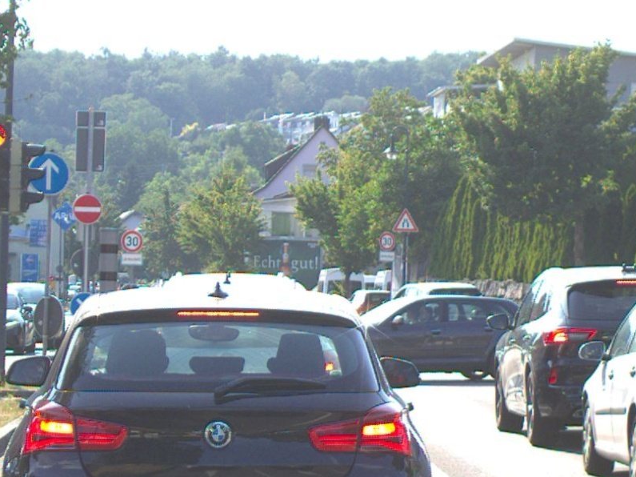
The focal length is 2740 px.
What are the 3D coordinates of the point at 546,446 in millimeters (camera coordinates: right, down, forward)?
(2090, 1890, 25159)

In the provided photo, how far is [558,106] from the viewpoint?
6758 centimetres

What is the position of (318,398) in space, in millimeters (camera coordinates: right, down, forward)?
(1, 618, 10620)

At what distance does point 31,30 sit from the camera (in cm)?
2272

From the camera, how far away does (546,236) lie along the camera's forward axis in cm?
7642

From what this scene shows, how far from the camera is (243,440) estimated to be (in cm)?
1048

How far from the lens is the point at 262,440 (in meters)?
10.6

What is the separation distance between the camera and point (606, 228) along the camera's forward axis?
68.9 m

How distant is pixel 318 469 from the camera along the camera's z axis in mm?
10615

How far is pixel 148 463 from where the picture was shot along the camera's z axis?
35.1 feet

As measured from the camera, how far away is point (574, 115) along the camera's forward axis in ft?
220
